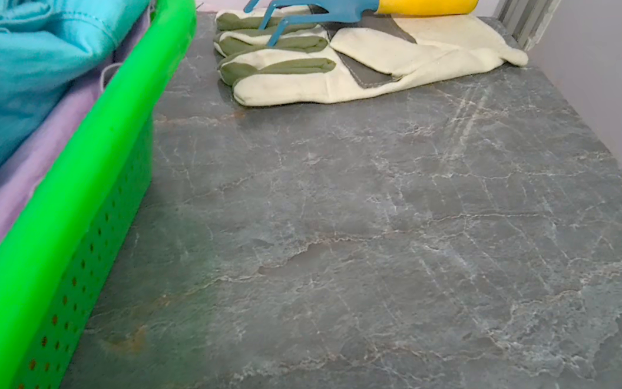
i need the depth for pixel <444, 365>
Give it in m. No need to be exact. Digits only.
0.18
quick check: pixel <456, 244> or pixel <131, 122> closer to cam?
pixel <131, 122>
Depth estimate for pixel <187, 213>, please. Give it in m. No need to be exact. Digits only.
0.22
